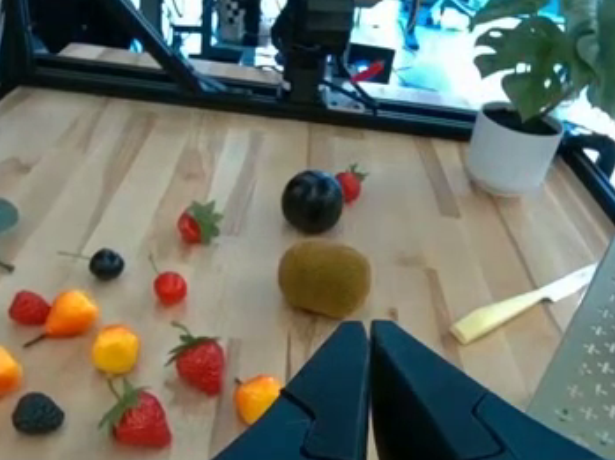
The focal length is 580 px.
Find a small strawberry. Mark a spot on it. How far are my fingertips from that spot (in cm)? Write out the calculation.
Where the fingertips would meet: pixel (379, 350), depth ≈ 10.9 cm
Small strawberry: pixel (196, 355), depth ≈ 36.7 cm
Ahead = object depth - fingertip depth = 36.7 - 10.9 = 25.8 cm
Right of the fingertips ≈ -9.2 cm
Down from the fingertips ≈ 4.7 cm
Distance = sqrt(ahead^2 + right^2 + down^2) = sqrt(25.8^2 + (-9.2)^2 + 4.7^2) = 27.8 cm
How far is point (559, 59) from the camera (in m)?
0.53
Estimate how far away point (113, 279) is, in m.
0.45
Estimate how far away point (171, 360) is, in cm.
39.4
